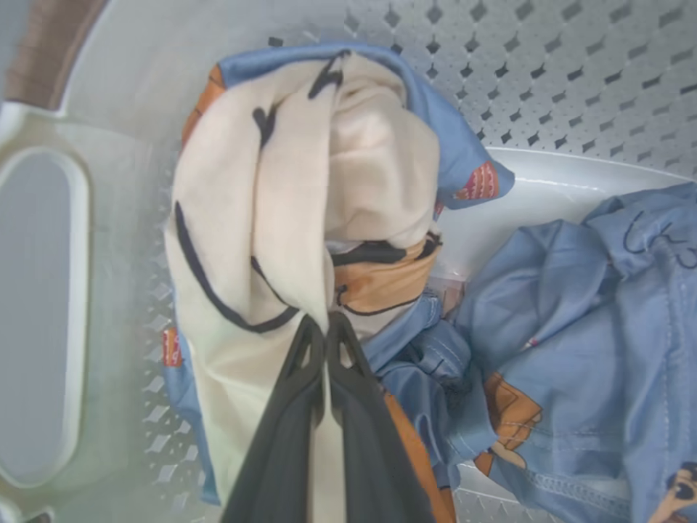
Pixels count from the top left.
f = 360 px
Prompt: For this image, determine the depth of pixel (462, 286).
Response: Roughly 17.6 centimetres.

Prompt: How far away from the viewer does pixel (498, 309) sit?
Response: Its depth is about 15.1 centimetres.

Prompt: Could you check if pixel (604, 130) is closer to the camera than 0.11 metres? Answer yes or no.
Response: No

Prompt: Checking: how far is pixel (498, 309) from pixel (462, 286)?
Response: It comes to 2.8 centimetres.

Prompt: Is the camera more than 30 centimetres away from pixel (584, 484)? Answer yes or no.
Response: No

